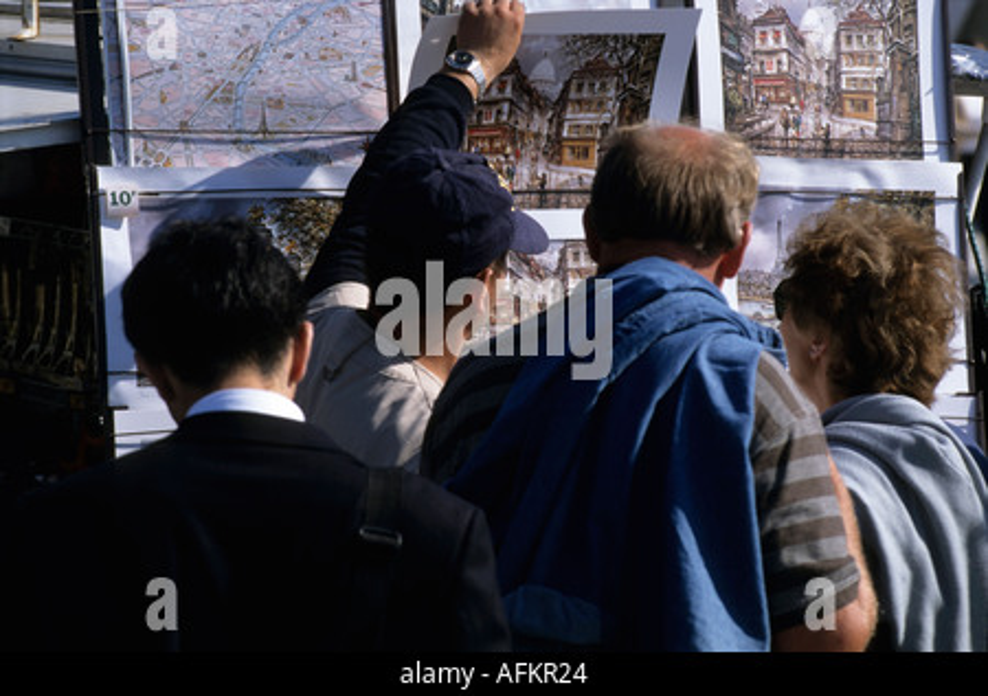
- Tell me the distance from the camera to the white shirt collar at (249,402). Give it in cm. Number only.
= 231
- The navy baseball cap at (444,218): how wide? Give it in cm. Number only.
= 20
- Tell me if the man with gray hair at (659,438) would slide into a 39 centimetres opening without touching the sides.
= no
